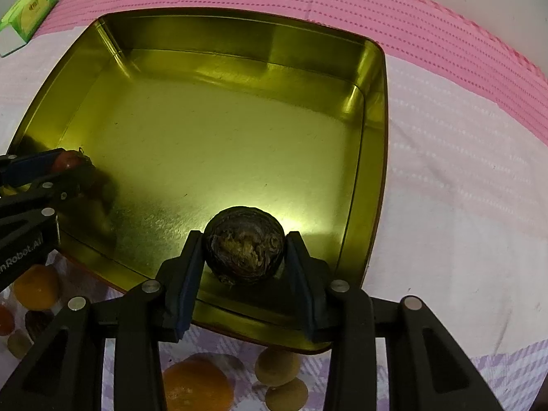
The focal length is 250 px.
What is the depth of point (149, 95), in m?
0.190
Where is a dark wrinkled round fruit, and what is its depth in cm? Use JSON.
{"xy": [244, 250], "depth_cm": 10.4}
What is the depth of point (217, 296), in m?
0.134
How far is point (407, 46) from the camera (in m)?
0.192
